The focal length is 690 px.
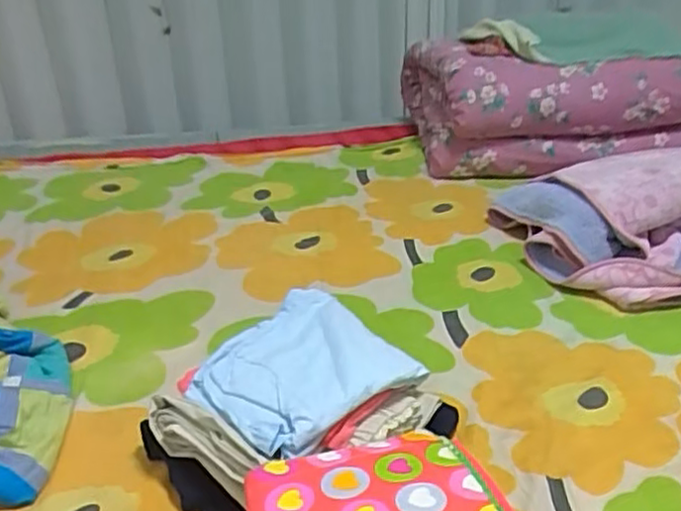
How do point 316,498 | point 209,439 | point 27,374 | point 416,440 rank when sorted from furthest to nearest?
point 27,374 > point 209,439 > point 416,440 > point 316,498

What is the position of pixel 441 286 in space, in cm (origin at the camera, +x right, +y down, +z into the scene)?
(17.2, 5.3, 116.3)

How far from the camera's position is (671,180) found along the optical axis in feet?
3.63

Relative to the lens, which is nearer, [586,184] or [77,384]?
[77,384]

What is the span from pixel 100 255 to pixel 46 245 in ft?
0.48

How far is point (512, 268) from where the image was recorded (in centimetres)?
118.3

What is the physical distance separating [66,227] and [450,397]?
93.2 centimetres

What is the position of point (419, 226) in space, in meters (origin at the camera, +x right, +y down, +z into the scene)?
(0.158, -0.058, 1.381)

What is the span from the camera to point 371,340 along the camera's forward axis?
0.89 metres

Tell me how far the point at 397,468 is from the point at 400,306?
497mm

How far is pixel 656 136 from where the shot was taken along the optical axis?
143.4cm

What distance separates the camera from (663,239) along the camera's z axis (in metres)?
1.15

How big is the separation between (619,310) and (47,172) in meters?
1.30

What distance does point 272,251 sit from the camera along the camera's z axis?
135.8 cm

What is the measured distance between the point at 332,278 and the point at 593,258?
495 mm

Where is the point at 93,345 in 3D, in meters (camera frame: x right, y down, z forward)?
(-0.389, 0.141, 1.120)

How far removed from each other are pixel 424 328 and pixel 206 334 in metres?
0.35

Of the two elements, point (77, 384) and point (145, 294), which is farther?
point (145, 294)

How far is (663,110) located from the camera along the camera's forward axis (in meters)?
1.38

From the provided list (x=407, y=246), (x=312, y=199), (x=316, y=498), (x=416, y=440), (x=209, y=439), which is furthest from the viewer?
(x=312, y=199)

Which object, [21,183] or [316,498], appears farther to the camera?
[21,183]

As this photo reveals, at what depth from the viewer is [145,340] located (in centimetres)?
114.6

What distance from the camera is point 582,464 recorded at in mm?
811
